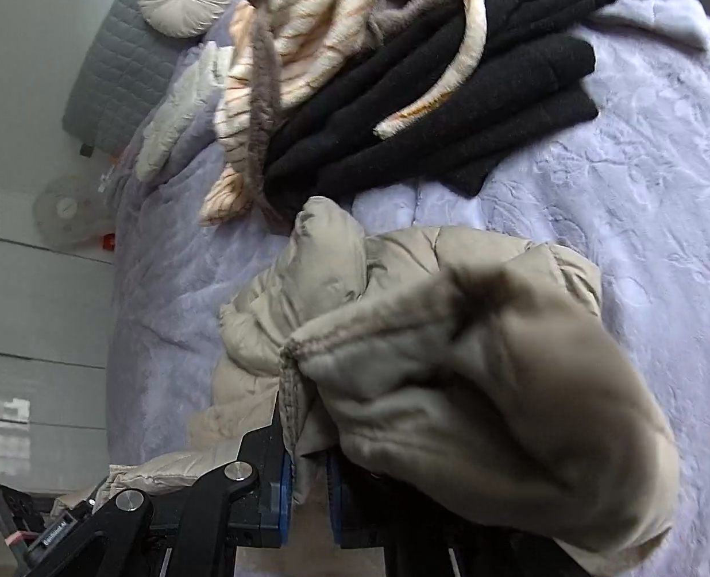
How far does pixel [444, 434] lie from the point of view of this shot?
Answer:
~5.9cm
which is nearer, pixel [401, 19] or pixel [533, 365]
Answer:
pixel [533, 365]
Which object, pixel [16, 422] or pixel [263, 189], has more distance to the camera?
Answer:
pixel [16, 422]
Compute the depth of pixel [524, 153] in camera coordinates.
Answer:
~25.4cm
Camera distance of pixel [169, 163]?
Answer:
~89.4cm
Distance, pixel [444, 434] to pixel [169, 163]?
Answer:
~107.8cm
